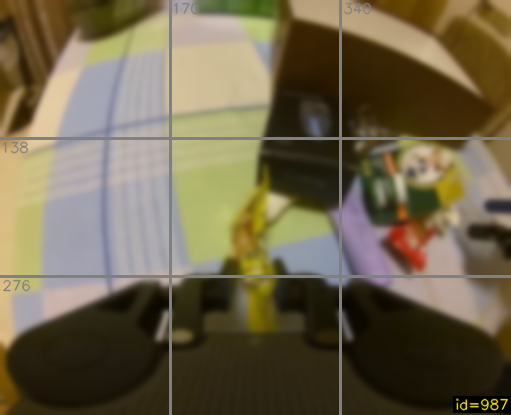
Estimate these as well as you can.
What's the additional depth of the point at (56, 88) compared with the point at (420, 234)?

Something like 5.6cm.

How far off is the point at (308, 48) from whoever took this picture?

Maybe 22.4cm.

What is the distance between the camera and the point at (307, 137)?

Roughly 20.5cm.

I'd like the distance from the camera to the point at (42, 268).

17.0cm, roughly.

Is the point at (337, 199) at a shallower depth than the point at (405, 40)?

yep

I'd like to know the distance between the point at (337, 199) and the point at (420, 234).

Estimated: 9.9cm.

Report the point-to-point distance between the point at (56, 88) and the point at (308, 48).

My estimate is 36.6cm.

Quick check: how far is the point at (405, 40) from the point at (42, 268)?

My estimate is 68.5cm.

